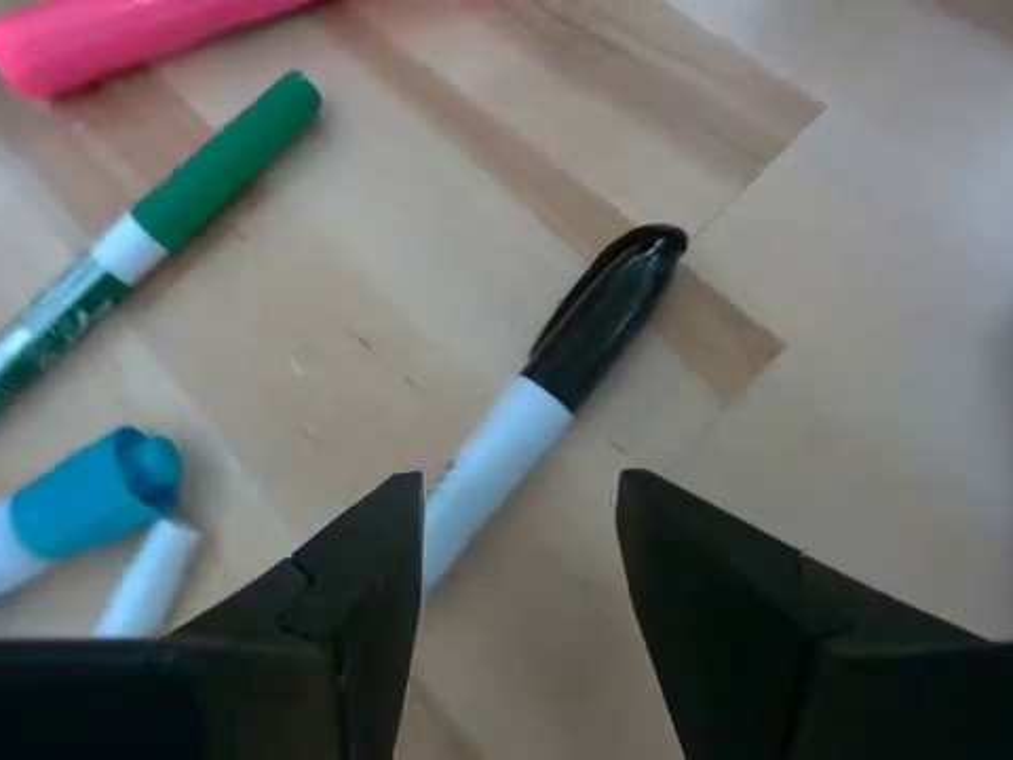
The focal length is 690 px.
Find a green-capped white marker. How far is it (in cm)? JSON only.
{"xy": [171, 214], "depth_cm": 14.3}
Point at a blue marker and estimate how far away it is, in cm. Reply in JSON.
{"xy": [106, 492], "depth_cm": 12.1}
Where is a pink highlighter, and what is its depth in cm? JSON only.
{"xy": [64, 43], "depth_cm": 15.3}
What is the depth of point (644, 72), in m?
0.143
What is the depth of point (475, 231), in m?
0.139
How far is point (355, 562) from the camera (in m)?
0.073
